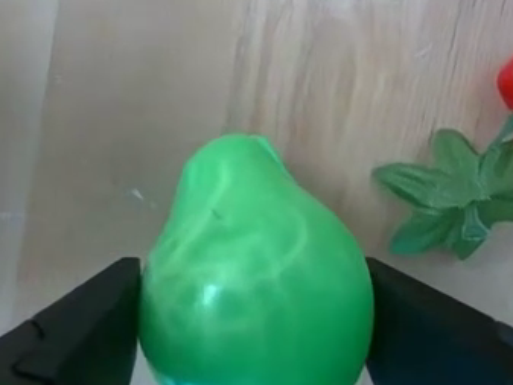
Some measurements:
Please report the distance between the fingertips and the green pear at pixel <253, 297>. Something like 25 mm.
